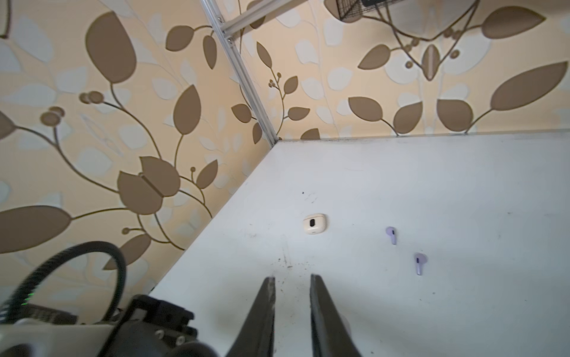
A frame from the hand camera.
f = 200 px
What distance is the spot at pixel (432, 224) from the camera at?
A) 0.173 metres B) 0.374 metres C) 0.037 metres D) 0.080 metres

B)

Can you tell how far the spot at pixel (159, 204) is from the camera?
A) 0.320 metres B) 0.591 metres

B)

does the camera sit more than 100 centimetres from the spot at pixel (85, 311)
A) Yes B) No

B)

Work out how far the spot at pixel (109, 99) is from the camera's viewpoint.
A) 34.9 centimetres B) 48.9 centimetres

B)

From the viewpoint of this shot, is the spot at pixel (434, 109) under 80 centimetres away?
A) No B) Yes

B)

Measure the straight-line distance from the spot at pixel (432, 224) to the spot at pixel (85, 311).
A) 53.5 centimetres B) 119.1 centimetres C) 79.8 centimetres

C)

